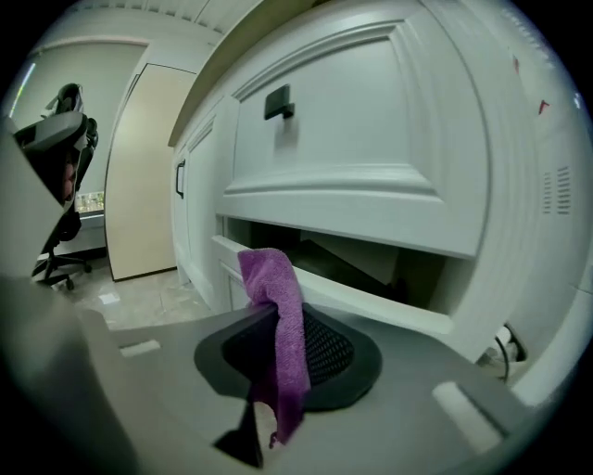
Between the spot at [361, 189] and the spot at [304, 286], the more distant from the lens is the spot at [304, 286].
Of the spot at [242, 210] and the spot at [224, 177], the one in front from the camera's view is the spot at [242, 210].
The spot at [242, 210] lies at a distance from the spot at [219, 161] of about 11.6 centimeters.
The spot at [219, 161] lies at roughly 19.8 centimeters from the camera.
The straight-line distance between the spot at [304, 286] and the spot at [361, 189] is 8.4 centimeters.
Measured from the camera, the spot at [219, 153] is 19.6 centimeters away.
